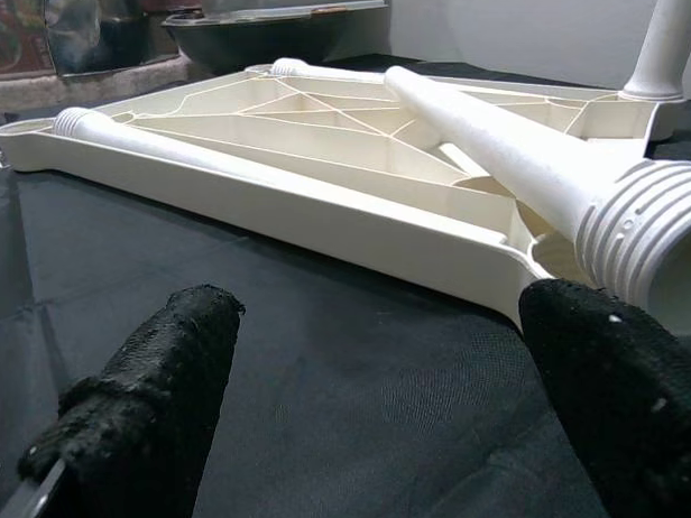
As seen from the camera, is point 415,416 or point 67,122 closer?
point 415,416

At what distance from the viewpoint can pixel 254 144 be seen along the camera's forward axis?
39.7cm

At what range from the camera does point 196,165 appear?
12.32 inches

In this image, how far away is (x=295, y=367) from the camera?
7.49 inches

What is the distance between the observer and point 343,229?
9.40 inches

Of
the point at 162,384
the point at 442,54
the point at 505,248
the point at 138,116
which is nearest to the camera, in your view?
the point at 162,384

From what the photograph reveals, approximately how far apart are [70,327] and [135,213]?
13.2cm

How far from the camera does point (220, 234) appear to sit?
29.8cm

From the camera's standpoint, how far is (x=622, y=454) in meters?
0.067

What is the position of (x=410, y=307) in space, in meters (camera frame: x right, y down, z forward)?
(0.031, 0.023, 0.220)

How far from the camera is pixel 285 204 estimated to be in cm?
26.1

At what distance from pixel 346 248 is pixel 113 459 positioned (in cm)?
19.0

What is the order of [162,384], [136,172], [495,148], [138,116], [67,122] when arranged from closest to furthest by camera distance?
[162,384] → [495,148] → [136,172] → [67,122] → [138,116]

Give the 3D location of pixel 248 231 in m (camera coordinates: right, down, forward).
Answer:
(-0.064, -0.018, 0.301)

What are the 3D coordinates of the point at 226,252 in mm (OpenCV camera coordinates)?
(-72, -4, 277)

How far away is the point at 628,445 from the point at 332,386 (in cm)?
12.5

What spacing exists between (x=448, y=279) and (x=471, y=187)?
0.073 metres

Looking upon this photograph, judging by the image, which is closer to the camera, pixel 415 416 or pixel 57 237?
pixel 415 416

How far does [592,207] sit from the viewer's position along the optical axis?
0.496 feet

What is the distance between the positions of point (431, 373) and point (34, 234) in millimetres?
283

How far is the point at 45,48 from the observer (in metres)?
0.922

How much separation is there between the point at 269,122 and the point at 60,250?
0.642 ft
